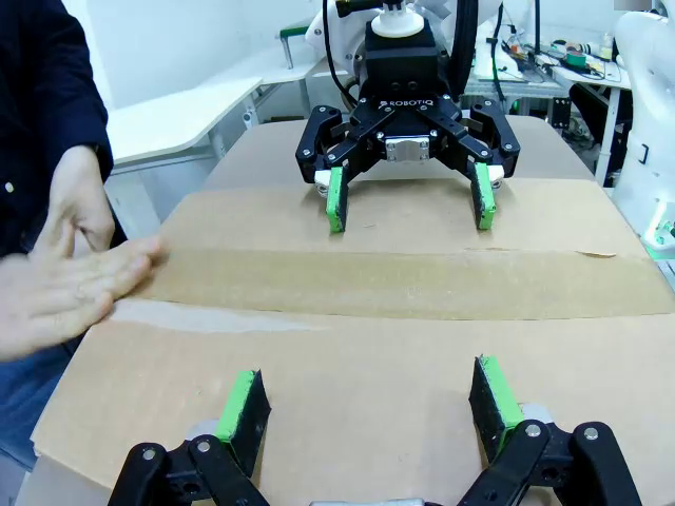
Query: Quick one: point (x=564, y=382) or point (x=100, y=331), which is farther out from the camera?
Result: point (x=100, y=331)
Query: How far is it from point (x=100, y=331) over to point (x=257, y=353)? Measure in centimeters. Leave out the unit.
Result: 12.0
Query: Which one is farther, camera-wise: point (x=257, y=353) or point (x=132, y=181)?
Result: point (x=132, y=181)
Query: How far back from the lens is point (x=307, y=431)? Measure in centimeters. Leave out the unit.
Result: 13.2
